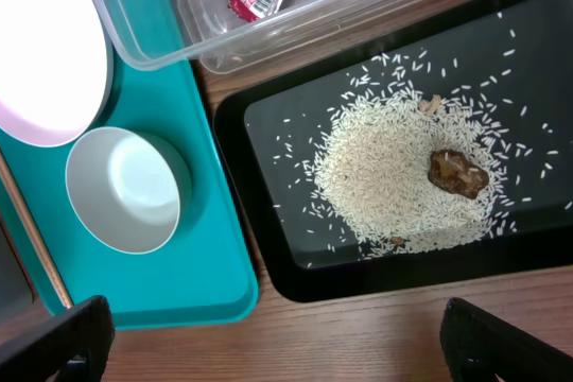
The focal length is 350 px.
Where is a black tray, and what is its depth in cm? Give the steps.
Location: (543, 247)
Endpoints: (402, 30), (438, 282)
Apparent span = sqrt((438 - 402)^2 + (282 - 30)^2) = 255 px
Real span: about 19.2 cm
Depth = focal length * real span / apparent span = 350 * 19.2 / 255 = 26.4 cm
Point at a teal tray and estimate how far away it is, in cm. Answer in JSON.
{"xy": [187, 284], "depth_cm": 38.3}
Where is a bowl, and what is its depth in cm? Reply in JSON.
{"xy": [127, 175], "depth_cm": 35.4}
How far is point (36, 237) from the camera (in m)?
0.42
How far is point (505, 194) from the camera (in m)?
0.27
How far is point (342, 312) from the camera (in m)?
0.34
